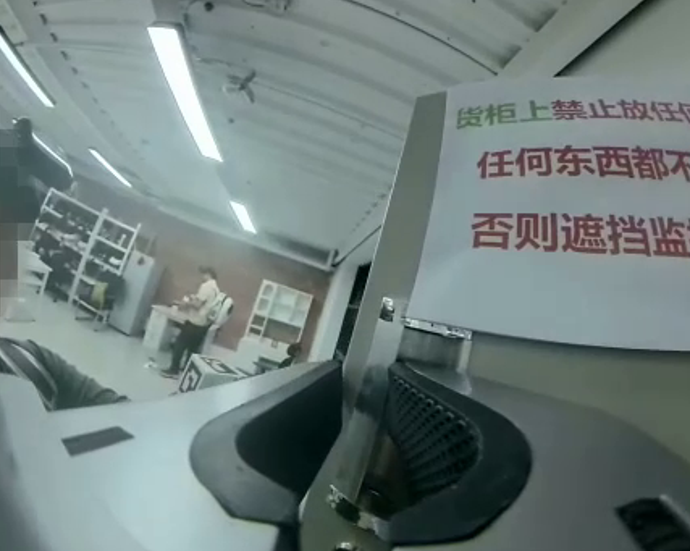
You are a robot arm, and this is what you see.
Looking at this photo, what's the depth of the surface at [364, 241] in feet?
10.3 feet
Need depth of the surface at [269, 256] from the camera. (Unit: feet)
16.0 feet
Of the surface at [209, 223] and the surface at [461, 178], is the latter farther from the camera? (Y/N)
N
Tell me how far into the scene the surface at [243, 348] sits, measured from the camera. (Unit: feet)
14.0 feet
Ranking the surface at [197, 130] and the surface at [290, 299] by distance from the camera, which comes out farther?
the surface at [290, 299]
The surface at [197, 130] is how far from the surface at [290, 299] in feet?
12.2 feet
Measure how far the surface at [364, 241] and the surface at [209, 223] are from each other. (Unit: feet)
11.3 feet
